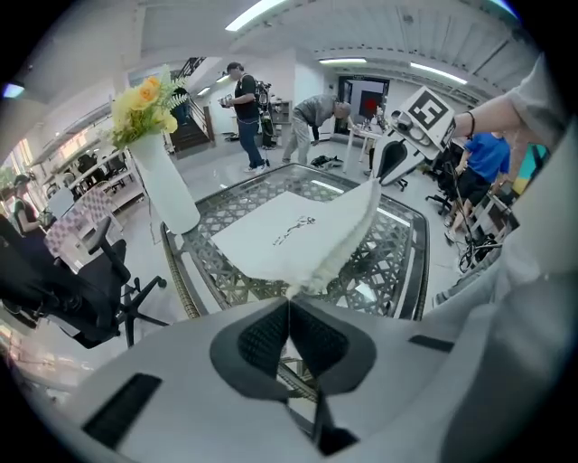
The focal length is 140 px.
How far into the scene is pixel (x=385, y=268), counting from the camera?
23.9 cm.
Figure out the depth difference between pixel (x=316, y=155) and the closer pixel (x=363, y=305)
294.2 cm.
Pixel (x=173, y=297) vs pixel (x=390, y=134): is the first one farther from the camera? (Y/N)
Y.
Estimate depth: pixel (x=251, y=282).
22.9 cm.
Need depth of pixel (x=192, y=180) from the camera.
222.4 cm.
Work out how far pixel (x=385, y=268) is from pixel (x=363, y=305).
10.1 cm.
